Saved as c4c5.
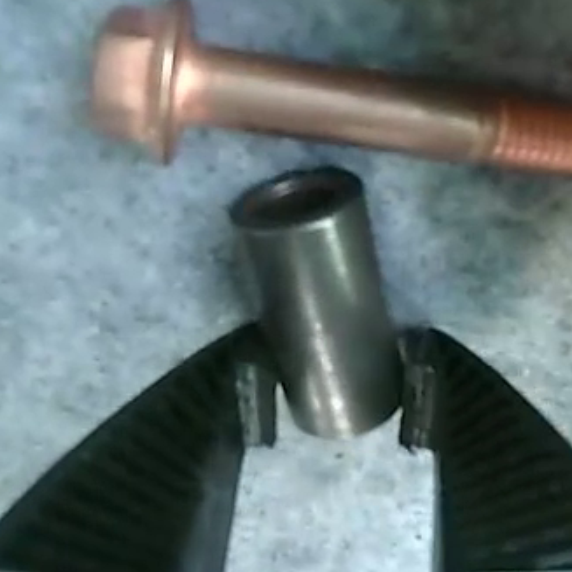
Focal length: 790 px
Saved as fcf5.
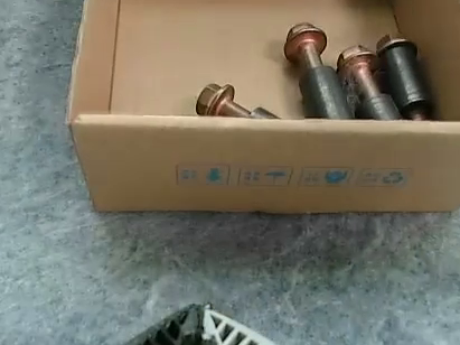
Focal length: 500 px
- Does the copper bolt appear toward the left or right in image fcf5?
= right
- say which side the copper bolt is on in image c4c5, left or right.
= right
